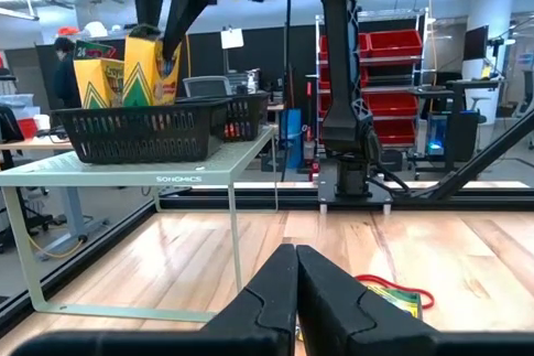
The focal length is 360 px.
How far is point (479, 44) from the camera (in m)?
3.288
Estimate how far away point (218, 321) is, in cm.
6.3
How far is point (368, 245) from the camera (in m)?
0.495
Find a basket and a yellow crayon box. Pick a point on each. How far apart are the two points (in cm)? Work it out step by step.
Basket: at (142, 133), depth: about 33.2 cm
Yellow crayon box: at (149, 72), depth: about 34.0 cm
Difference in the image plane: about 6.1 cm
Depth difference = 34.0 - 33.2 = 0.8 cm
Distance = sqrt(difference in the image plane^2 + depth difference^2) = sqrt(6.1^2 + 0.8^2) = 6.2 cm
